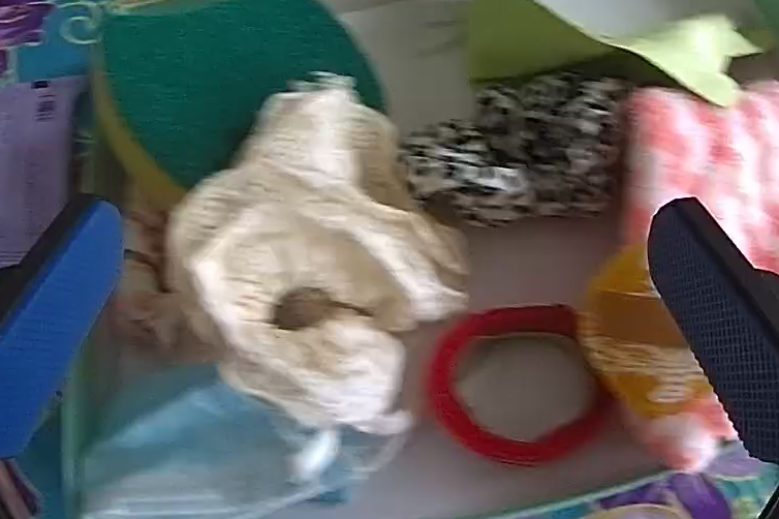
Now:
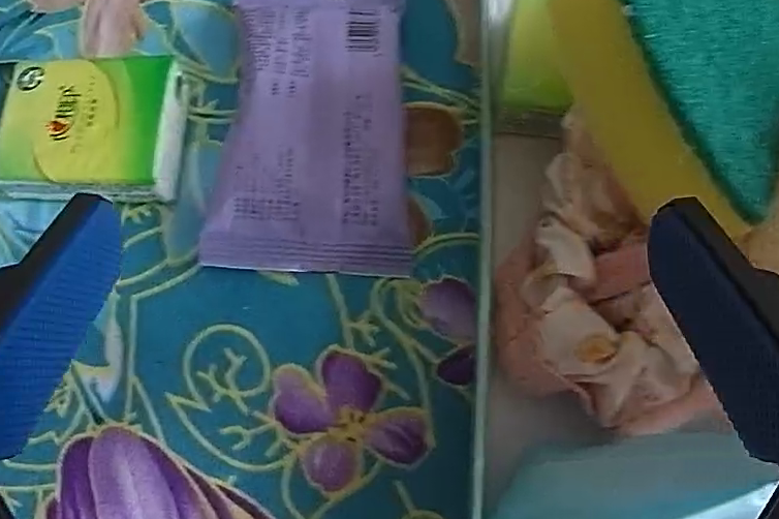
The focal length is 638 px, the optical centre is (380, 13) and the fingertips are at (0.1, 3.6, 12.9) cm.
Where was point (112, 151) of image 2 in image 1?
out of view
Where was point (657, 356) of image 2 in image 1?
[191, 306]
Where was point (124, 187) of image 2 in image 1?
out of view
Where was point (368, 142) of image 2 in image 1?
[43, 181]
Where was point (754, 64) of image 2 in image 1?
[238, 81]
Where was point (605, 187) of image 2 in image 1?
[144, 187]
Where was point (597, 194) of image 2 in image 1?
[146, 193]
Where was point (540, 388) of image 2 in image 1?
[128, 333]
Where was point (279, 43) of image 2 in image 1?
out of view
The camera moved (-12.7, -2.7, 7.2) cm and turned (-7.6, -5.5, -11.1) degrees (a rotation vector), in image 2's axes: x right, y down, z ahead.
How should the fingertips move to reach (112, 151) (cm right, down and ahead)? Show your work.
In image 1: out of view, so can't triangulate
Estimated depth ~ 18.0 cm
Right of the camera ~ -8.2 cm
Down from the camera ~ 4.2 cm
From the fingertips = (right, down, depth) - fingertips = (-8.2, 4.2, 18.0) - (0.1, 3.6, 12.9) = (-8.3, 0.6, 5.1) cm
Between the fingers? no
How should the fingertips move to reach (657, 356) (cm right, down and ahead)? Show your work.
In image 1: (191, 306)
Lens distortion: too large to triangulate
Estimated depth ~ 13.2 cm
Right of the camera ~ 7.0 cm
Down from the camera ~ 8.6 cm
From the fingertips = (right, down, depth) - fingertips = (7.0, 8.6, 13.2) - (0.1, 3.6, 12.9) = (6.9, 5.0, 0.3) cm
Between the fingers? no
